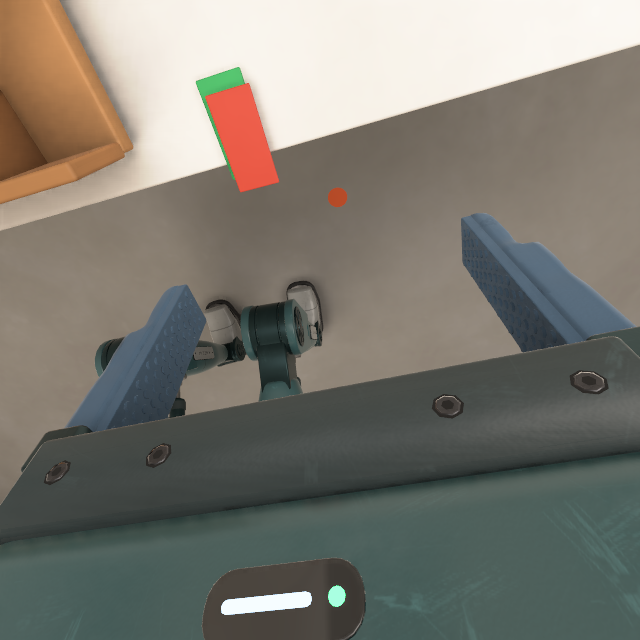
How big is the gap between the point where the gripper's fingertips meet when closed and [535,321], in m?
0.082

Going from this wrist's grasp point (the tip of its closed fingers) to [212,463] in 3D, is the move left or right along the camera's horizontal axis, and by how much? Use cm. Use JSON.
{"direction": "left", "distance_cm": 1.9}

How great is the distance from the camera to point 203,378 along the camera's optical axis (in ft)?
4.333

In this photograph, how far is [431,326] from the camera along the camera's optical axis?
118.3 cm

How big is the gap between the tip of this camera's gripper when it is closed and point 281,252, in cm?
91.0

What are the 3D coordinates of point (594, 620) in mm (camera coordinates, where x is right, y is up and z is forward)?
(26, -28, 35)

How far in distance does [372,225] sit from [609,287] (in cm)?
74.2

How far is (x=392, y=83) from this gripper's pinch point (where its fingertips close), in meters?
0.143

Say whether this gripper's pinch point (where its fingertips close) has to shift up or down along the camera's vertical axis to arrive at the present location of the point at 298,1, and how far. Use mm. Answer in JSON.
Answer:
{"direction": "up", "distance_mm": 150}

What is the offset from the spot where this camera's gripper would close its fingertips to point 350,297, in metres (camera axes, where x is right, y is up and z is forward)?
(0.092, 0.049, 0.971)

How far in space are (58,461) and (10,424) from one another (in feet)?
6.145

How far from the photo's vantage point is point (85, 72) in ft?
0.660

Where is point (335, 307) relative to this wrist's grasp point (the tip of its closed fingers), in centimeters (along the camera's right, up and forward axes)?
(4.7, 1.9, 99.2)

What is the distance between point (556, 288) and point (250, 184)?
0.674 feet

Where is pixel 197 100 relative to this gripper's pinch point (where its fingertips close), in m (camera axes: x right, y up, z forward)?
(-0.075, 0.113, 0.072)

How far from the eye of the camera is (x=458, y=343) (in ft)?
4.010

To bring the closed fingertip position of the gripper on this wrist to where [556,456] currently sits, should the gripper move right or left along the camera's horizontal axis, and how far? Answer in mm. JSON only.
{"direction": "right", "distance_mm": 30}

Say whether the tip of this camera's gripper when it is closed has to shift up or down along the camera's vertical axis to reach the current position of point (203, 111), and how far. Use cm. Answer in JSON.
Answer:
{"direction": "up", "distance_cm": 10.9}

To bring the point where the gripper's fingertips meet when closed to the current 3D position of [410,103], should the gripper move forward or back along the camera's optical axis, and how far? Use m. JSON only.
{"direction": "forward", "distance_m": 0.072}

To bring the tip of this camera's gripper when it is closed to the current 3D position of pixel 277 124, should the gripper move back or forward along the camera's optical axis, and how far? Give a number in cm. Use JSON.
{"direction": "forward", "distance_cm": 7.9}
